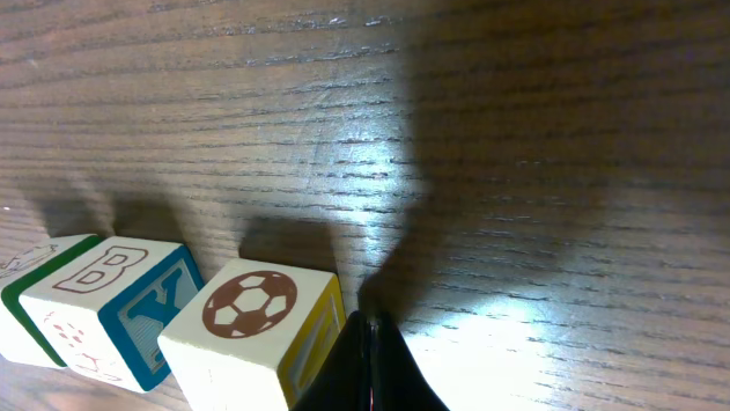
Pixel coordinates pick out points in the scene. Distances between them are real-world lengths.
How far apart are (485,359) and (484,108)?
0.200ft

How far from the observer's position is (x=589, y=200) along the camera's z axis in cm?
6.4

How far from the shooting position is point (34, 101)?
0.100 metres

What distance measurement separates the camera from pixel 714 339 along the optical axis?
0.225ft

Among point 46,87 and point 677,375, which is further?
point 46,87

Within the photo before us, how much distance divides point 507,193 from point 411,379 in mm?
36

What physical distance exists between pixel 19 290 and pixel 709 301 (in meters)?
0.159

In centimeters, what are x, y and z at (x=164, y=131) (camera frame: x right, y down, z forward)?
(-4.8, -1.8, 9.0)

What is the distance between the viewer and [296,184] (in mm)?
84

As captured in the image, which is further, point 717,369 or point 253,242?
point 253,242

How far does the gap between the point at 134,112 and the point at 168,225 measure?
3.3 centimetres

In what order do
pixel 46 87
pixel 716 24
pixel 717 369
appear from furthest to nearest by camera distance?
pixel 46 87, pixel 717 369, pixel 716 24

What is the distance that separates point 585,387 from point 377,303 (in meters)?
0.050

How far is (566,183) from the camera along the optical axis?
6.4cm

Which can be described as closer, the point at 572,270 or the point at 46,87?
the point at 572,270

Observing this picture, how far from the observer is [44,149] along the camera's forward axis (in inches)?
4.30

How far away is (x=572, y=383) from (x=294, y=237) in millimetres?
73

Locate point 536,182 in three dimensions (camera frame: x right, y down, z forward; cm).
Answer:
(3.0, -0.4, 6.6)

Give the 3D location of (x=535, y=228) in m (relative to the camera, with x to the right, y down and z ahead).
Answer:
(0.032, 0.004, 0.070)

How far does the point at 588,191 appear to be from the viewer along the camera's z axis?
0.063 m

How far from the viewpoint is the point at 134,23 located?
77 mm

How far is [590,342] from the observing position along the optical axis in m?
0.078

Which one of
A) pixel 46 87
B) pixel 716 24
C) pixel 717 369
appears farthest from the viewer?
pixel 46 87
